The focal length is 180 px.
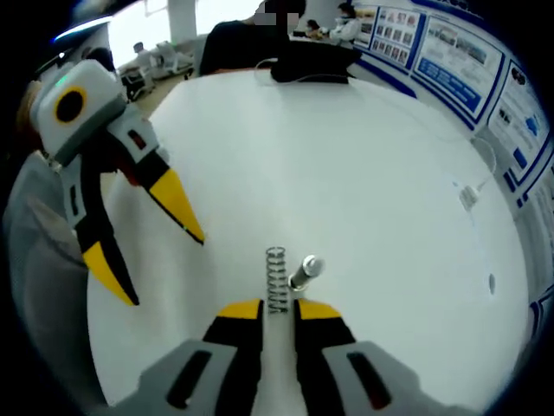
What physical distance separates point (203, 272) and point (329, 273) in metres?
0.106

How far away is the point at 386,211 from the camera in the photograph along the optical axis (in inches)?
7.19

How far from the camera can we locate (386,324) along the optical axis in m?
0.120

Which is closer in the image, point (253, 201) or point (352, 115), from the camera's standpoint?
point (253, 201)

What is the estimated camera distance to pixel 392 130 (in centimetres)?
28.6

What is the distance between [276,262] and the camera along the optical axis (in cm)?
14.7

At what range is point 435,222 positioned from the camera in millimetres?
180

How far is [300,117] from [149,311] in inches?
12.85

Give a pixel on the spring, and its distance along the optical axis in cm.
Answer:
(275,277), 13.9 cm

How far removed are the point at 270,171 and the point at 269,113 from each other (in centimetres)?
14.0

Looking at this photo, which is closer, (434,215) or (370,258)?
(370,258)

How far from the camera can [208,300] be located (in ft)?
0.417

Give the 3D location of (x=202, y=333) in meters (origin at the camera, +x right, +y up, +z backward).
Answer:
(-0.061, -0.094, -0.112)

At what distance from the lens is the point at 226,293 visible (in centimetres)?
13.2

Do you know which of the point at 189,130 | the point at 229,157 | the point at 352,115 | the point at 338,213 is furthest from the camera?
the point at 352,115

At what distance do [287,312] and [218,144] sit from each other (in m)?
0.213

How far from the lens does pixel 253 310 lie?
8.7cm

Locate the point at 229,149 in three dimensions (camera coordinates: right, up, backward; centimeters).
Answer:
(-6.4, 8.2, -21.6)
